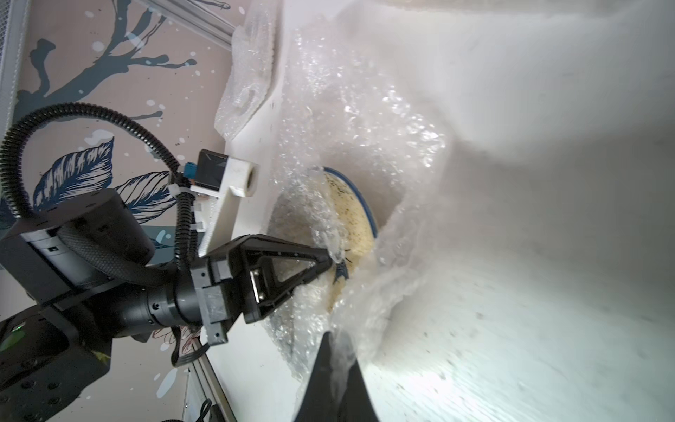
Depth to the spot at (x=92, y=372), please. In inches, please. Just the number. 7.3
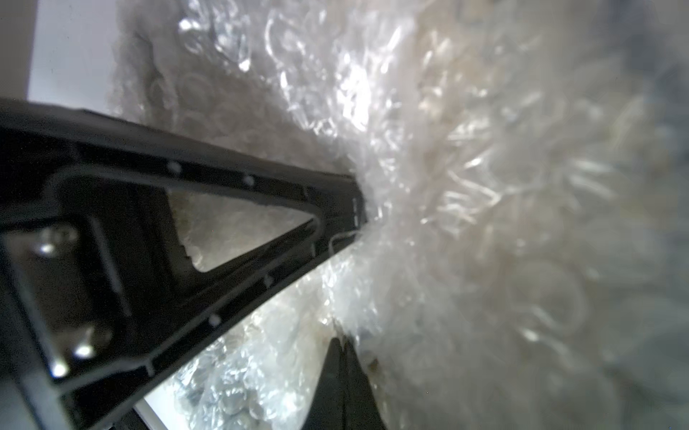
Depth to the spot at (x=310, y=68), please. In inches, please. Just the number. 2.9
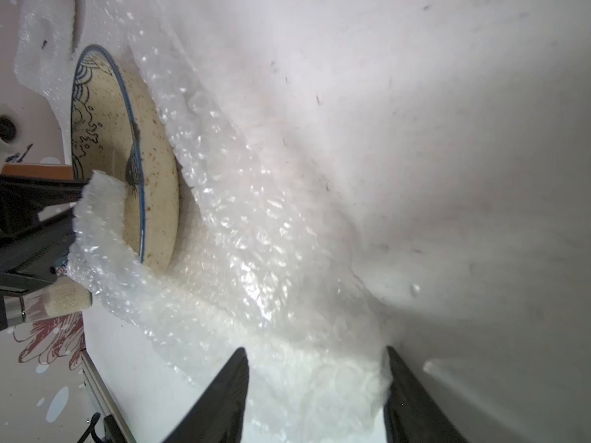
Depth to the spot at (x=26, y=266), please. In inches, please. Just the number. 7.6
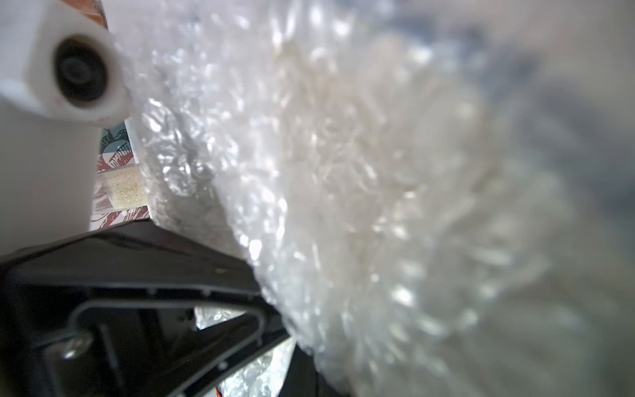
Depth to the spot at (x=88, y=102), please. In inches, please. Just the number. 3.1
